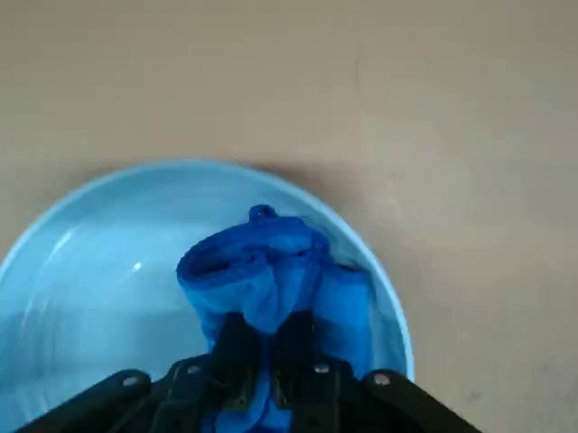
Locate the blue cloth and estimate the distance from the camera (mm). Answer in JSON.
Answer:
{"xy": [262, 271], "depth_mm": 133}

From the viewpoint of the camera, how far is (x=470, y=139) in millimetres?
171

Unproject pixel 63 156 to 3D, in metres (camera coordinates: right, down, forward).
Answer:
(-0.115, -0.032, 0.175)

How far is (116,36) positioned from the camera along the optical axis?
170 millimetres

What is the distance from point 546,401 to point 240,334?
0.558 feet

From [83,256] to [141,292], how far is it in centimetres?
3.2

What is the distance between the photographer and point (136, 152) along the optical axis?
17.4 cm

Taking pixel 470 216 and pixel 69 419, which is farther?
pixel 470 216

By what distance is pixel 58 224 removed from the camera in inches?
6.14

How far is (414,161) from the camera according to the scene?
17.2cm

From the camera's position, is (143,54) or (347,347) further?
(143,54)

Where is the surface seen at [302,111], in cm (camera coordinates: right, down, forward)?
(0.5, -5.3, 17.1)

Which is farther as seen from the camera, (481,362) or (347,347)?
(481,362)

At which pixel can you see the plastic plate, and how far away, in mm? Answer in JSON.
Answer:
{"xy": [81, 262], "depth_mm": 168}

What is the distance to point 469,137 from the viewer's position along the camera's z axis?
17.1 centimetres

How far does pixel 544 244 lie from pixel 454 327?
0.061 meters

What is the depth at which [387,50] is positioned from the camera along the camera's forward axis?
0.552ft

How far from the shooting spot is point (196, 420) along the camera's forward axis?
0.253 ft

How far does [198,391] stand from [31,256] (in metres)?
0.119
